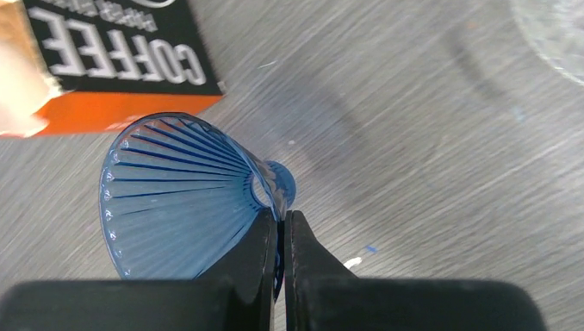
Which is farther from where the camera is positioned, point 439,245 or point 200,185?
point 439,245

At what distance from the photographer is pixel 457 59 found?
20.8 cm

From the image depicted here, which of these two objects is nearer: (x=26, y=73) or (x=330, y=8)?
(x=26, y=73)

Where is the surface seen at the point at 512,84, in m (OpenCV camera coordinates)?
(0.119, -0.044, 0.201)

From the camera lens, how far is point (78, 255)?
332mm

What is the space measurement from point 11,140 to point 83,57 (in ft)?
0.837

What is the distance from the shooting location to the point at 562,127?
0.195 m

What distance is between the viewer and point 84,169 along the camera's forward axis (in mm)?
316

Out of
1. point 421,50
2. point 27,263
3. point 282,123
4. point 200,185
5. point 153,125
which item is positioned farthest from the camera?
point 27,263

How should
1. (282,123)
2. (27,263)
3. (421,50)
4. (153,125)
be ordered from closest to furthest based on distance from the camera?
(153,125) < (421,50) < (282,123) < (27,263)

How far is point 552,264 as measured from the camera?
8.06 inches

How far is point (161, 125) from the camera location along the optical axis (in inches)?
5.88

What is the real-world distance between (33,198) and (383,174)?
0.322 meters

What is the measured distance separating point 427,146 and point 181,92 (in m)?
0.147

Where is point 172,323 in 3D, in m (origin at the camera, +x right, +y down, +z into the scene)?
(-0.010, 0.013, 0.031)

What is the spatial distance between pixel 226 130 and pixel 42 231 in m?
0.224

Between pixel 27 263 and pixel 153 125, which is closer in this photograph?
pixel 153 125

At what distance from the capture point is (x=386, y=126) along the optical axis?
22.6cm

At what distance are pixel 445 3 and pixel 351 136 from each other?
9.0 cm

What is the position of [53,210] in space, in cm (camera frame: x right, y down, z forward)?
(-21.9, 4.1, 33.6)

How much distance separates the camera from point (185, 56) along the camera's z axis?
232 mm

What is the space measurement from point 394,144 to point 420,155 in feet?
0.055

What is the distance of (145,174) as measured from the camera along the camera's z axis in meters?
0.169
